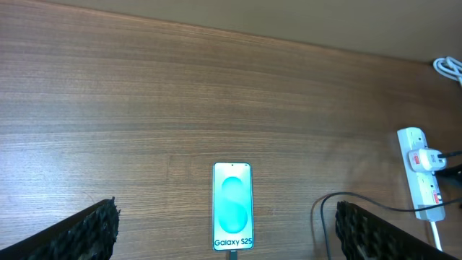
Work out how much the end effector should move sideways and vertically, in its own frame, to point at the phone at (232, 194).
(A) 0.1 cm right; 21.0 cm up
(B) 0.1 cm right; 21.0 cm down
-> B
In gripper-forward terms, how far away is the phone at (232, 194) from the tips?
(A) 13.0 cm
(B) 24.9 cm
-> B
